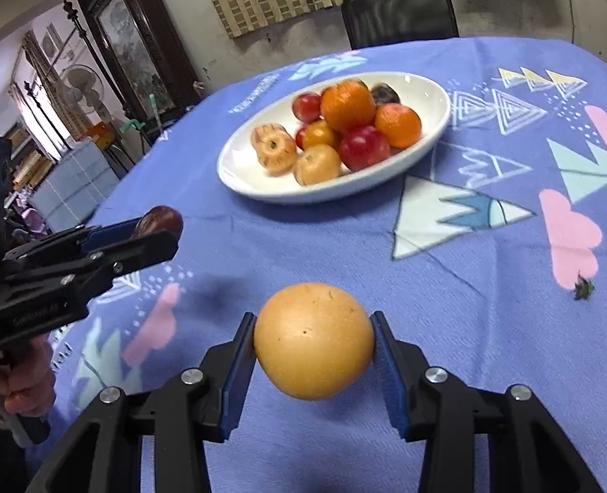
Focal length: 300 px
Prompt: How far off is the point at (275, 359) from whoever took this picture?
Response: The camera is 0.099 metres from the point at (275, 359).

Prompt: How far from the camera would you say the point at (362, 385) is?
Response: 0.144 metres from the camera.

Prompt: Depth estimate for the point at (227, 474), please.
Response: Close to 0.130 metres.

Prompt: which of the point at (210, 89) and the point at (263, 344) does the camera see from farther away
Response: The point at (210, 89), I'd say.

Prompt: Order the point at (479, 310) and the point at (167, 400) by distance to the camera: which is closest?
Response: The point at (167, 400), by the look of it.

